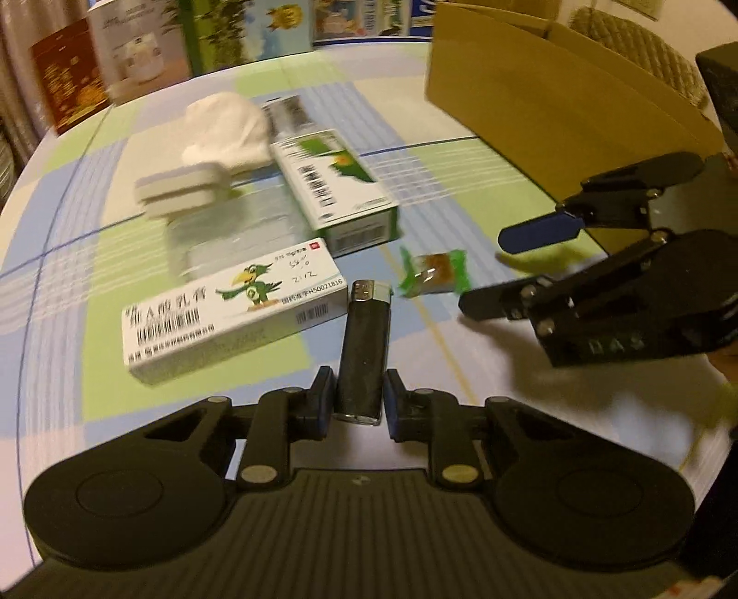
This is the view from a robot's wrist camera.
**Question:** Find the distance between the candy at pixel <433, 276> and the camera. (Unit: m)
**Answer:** 0.197 m

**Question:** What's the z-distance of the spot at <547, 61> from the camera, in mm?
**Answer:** 195 mm

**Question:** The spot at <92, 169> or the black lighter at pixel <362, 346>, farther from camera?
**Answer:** the spot at <92, 169>

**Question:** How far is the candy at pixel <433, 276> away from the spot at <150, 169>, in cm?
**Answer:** 28.3 cm

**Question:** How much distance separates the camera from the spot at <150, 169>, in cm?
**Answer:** 27.7 cm

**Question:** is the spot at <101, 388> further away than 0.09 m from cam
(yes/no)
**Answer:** yes

